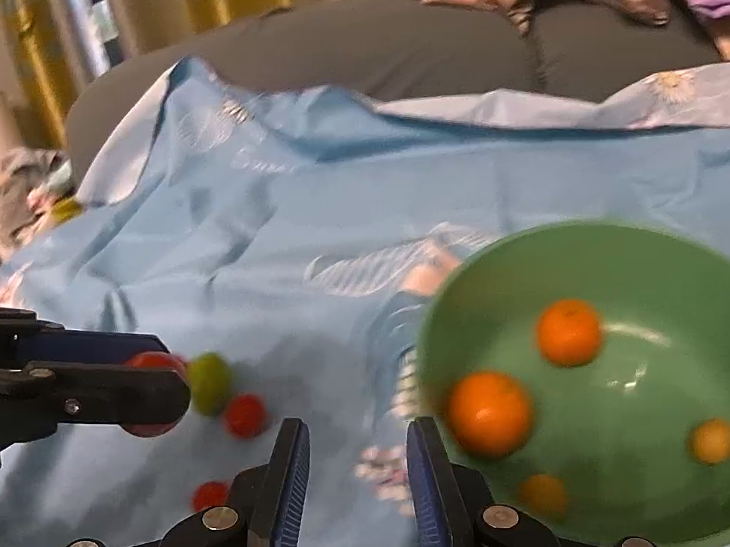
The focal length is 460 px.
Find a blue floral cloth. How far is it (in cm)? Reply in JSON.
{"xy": [291, 235], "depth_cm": 44.1}
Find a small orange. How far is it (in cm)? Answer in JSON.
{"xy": [491, 412], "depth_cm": 22.1}
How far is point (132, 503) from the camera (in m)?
0.254
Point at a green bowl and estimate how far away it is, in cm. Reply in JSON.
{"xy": [699, 344], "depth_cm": 22.9}
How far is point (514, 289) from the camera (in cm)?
27.2
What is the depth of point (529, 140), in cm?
51.7
